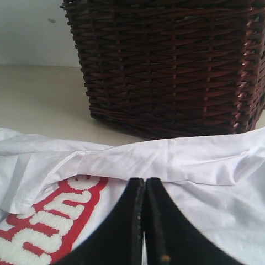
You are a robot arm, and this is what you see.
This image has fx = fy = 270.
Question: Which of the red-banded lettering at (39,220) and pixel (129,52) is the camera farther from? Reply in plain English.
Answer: Comparing the red-banded lettering at (39,220) with pixel (129,52), the object at greater depth is pixel (129,52).

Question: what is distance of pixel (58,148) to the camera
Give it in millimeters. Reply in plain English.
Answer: From the viewpoint of this photo, pixel (58,148) is 357 millimeters away.

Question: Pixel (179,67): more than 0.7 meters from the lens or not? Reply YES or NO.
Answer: NO

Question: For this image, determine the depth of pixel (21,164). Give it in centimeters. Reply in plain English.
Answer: The distance between the lens and pixel (21,164) is 34.5 centimeters.

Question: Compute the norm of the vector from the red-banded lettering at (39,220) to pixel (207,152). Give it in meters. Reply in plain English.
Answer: The actual distance between the red-banded lettering at (39,220) and pixel (207,152) is close to 0.220 meters.

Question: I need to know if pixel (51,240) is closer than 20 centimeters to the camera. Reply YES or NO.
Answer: NO

